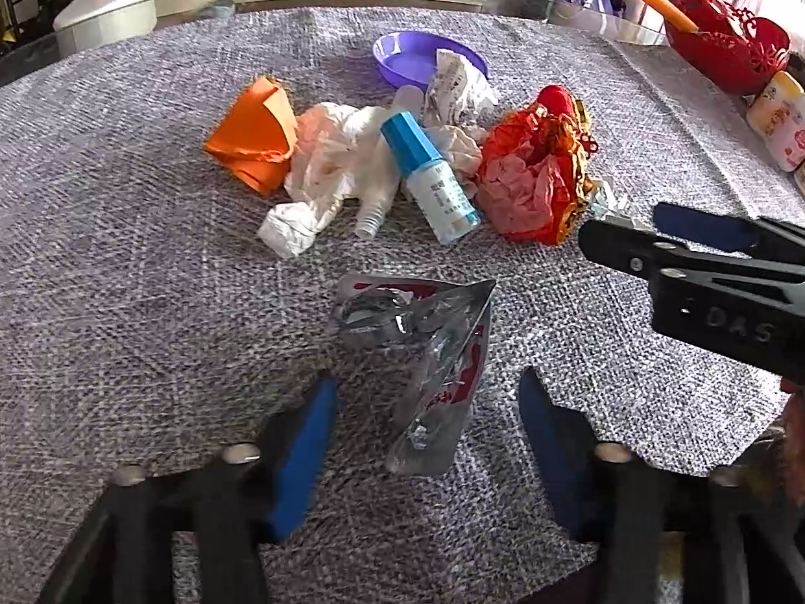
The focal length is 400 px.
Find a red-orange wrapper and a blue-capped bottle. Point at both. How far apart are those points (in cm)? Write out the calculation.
Red-orange wrapper: pixel (528, 176), depth ≈ 16.5 cm
Blue-capped bottle: pixel (431, 180), depth ≈ 15.3 cm
Offset in the image plane ≈ 4.2 cm
Depth offset = 16.5 - 15.3 = 1.2 cm
Distance = √(offset in the image plane² + depth offset²) = √(4.2² + 1.2²) = 4.4 cm
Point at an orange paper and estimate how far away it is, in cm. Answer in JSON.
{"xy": [252, 137], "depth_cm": 14.0}
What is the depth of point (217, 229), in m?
0.150
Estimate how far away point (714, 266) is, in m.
0.106
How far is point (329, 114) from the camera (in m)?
0.164
